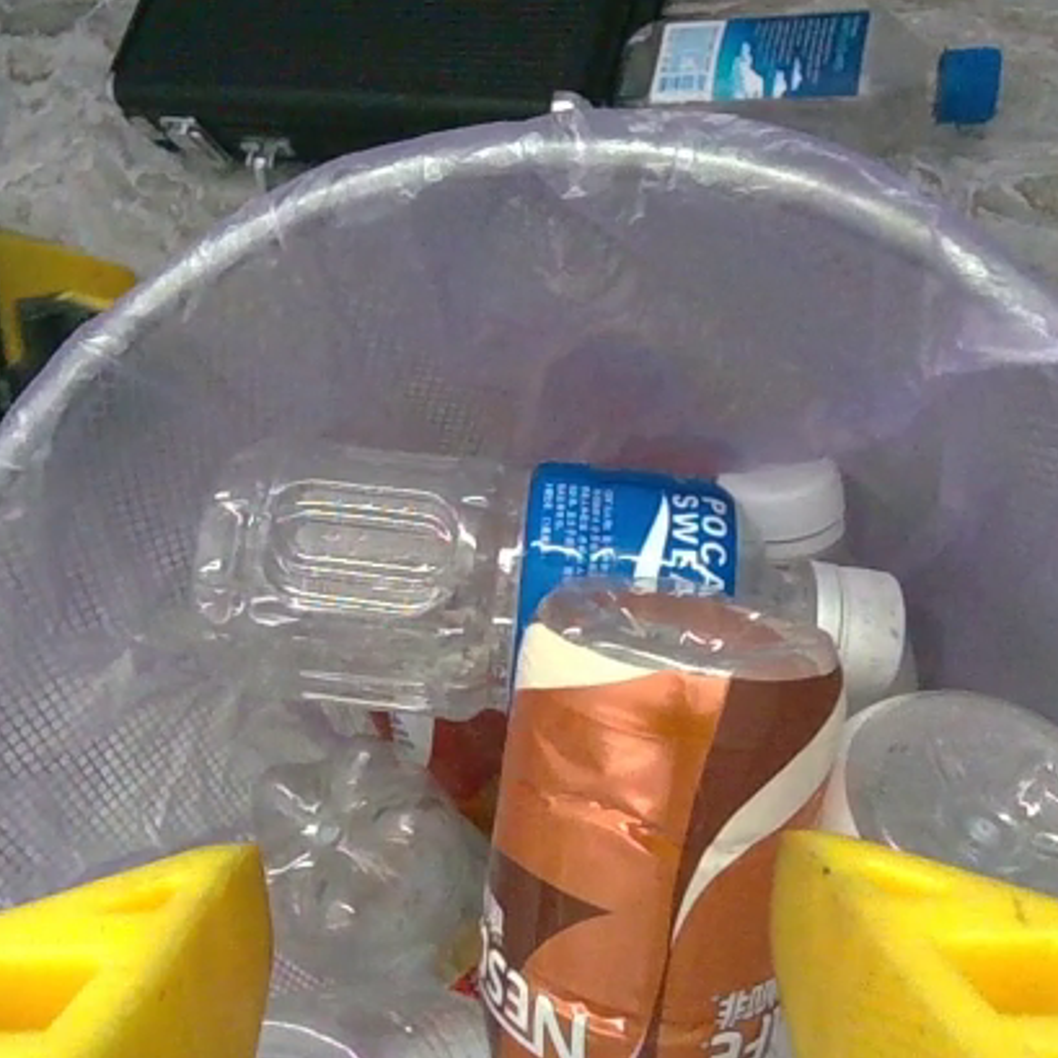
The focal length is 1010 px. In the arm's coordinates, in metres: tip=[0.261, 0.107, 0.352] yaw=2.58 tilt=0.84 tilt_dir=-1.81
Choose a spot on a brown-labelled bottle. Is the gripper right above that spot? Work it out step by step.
Brown-labelled bottle: at (663, 867)
Spot straight below the gripper: (684, 875)
Gap right in the image ≈ -0.002 m
Gap up in the image ≈ 0.001 m
Image right, in the arm's axes = (cos(yaw), sin(yaw)) = (cos(2.58), sin(2.58)) = (-0.846, 0.533)
Image up, in the arm's axes = (-sin(yaw), cos(yaw)) = (-0.533, -0.846)
Move = gap right × image right + gap up × image up = -0.002 × (-0.846, 0.533) + 0.001 × (-0.533, -0.846) = (0.001, -0.002) m
Target = tip + move = (0.261, 0.107) + (0.001, -0.002) = (0.262, 0.105) m
Distance to move = √(0.001² + (-0.002)²) = 0.002 m
Lined up (within 0.02 m)? 0.002 < 0.02, so yes
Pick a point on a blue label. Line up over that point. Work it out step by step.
Blue label: at (616, 526)
Spot straight below the gripper: (684, 875)
Gap right in the image ≈ -0.016 m
Gap up in the image ≈ 0.073 m
Image right, in the arm's axes = (cos(yaw), sin(yaw)) = (cos(2.58), sin(2.58)) = (-0.846, 0.533)
Image up, in the arm's axes = (-sin(yaw), cos(yaw)) = (-0.533, -0.846)
Move = gap right × image right + gap up × image up = -0.016 × (-0.846, 0.533) + 0.073 × (-0.533, -0.846) = (-0.025, -0.070) m
Target = tip + move = (0.261, 0.107) + (-0.025, -0.070) = (0.236, 0.037) m
Distance to move = √((-0.025)² + (-0.070)²) = 0.074 m
Already lined up (within 0.02 m)? 0.074 ≥ 0.02, so no
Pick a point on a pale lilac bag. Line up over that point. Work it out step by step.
Pale lilac bag: at (459, 172)
Spot straight below the gripper: (684, 875)
Gap right in the image ≈ -0.027 m
Gap up in the image ≈ 0.125 m
Image right, in the arm's axes = (cos(yaw), sin(yaw)) = (cos(2.58), sin(2.58)) = (-0.846, 0.533)
Image up, in the arm's axes = (-sin(yaw), cos(yaw)) = (-0.533, -0.846)
Move = gap right × image right + gap up × image up = -0.027 × (-0.846, 0.533) + 0.125 × (-0.533, -0.846) = (-0.044, -0.120) m
Target = tip + move = (0.261, 0.107) + (-0.044, -0.120) = (0.217, -0.013) m
Distance to move = √((-0.044)² + (-0.120)²) = 0.128 m
Already lined up (within 0.02 m)? 0.128 ≥ 0.02, so no
